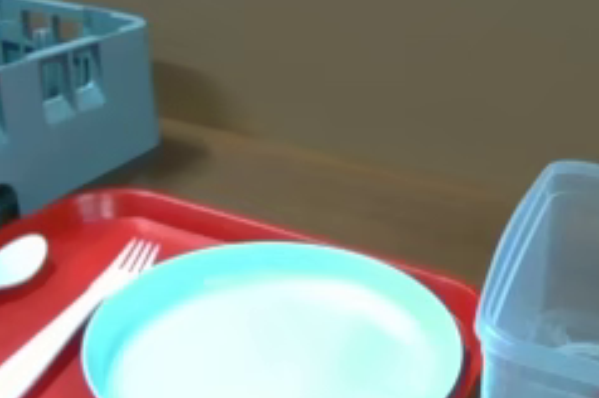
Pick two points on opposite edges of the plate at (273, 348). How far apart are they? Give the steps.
Real size ≈ 17.8 cm
Edge pixels: (84, 362), (461, 362)
Apparent size = 461 - 84 = 377 px
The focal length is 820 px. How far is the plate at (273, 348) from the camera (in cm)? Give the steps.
Distance = focal length × real size / apparent size = 820 × 17.8 / 377 = 38.7 cm
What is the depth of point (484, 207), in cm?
60.5
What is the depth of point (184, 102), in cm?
70.9
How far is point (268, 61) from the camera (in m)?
0.663
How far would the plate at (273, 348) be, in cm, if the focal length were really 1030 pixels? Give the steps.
Distance = focal length × real size / apparent size = 1030 × 17.8 / 377 = 48.6 cm
